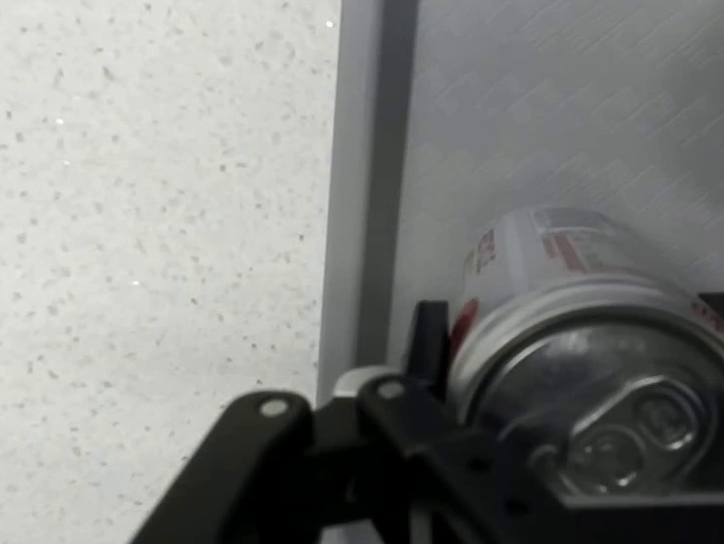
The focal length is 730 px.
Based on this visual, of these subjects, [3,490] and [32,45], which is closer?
[32,45]

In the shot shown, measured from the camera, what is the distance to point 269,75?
22.6 centimetres

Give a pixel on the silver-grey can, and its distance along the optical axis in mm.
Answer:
[611,357], 119 mm

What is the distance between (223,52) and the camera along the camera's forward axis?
226mm

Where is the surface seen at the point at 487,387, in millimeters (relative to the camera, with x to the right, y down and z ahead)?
(21, 20, 123)

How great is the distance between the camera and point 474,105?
219mm

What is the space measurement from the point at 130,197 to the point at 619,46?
15.8cm

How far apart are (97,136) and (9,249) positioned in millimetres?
49

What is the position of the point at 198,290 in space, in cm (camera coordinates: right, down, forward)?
(-5.3, 0.6, 24.5)

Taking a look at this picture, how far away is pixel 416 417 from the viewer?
11.4 centimetres

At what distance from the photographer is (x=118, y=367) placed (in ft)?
0.841

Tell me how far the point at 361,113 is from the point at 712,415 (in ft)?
0.454

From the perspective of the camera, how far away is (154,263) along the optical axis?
24.4cm

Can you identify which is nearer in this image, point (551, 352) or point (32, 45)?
point (551, 352)

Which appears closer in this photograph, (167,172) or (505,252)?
(505,252)

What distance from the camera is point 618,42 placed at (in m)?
0.209

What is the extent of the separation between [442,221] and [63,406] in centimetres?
14.6

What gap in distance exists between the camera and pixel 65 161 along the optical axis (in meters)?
0.240
